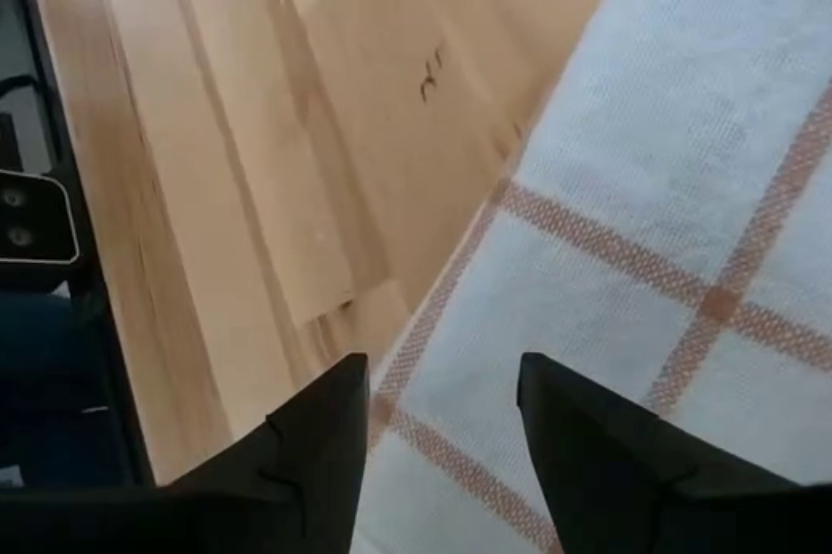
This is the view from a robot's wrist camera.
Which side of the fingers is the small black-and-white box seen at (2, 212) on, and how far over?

Close to 0.171 m left.

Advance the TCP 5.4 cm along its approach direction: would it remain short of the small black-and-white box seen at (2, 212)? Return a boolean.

true

